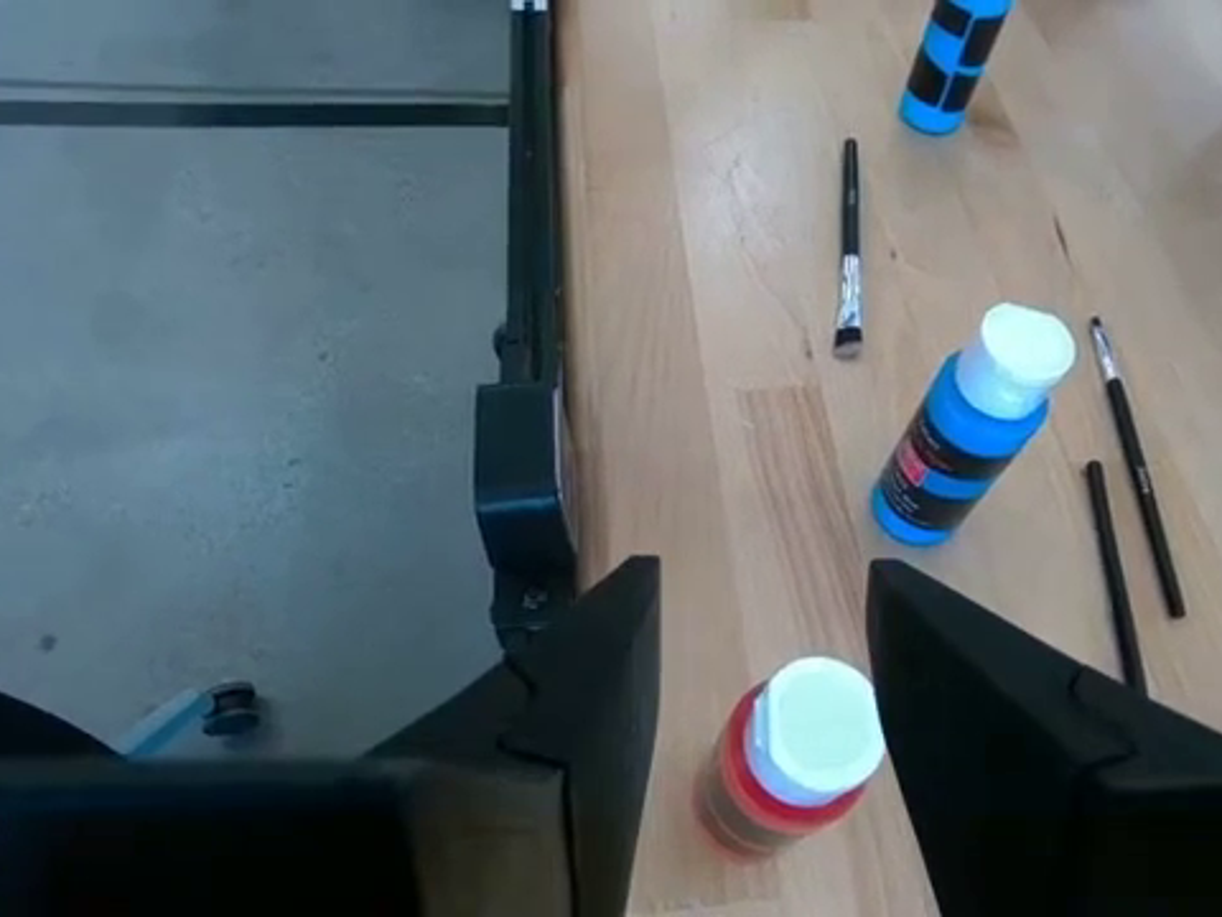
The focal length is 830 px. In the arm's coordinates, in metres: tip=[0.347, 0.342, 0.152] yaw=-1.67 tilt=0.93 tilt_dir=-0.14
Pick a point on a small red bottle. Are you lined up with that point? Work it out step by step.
Small red bottle: at (790, 747)
Where the gripper would land, going straight down: (722, 752)
Gap right in the image ≈ 0.012 m
Gap up in the image ≈ -0.005 m
Image right, in the arm's axes = (cos(yaw), sin(yaw)) = (cos(-1.67), sin(-1.67)) = (-0.099, -0.995)
Image up, in the arm's axes = (-sin(yaw), cos(yaw)) = (0.995, -0.099)
Move = gap right · image right + gap up · image up = 0.012 · (-0.099, -0.995) + (-0.005) · (0.995, -0.099) = (-0.006, -0.011) m
Target = tip + move = (0.347, 0.342) + (-0.006, -0.011) = (0.341, 0.331) m
Distance to move = √((-0.006)² + (-0.011)²) = 0.013 m
Lined up (within 0.02 m)? 0.013 < 0.02, so yes
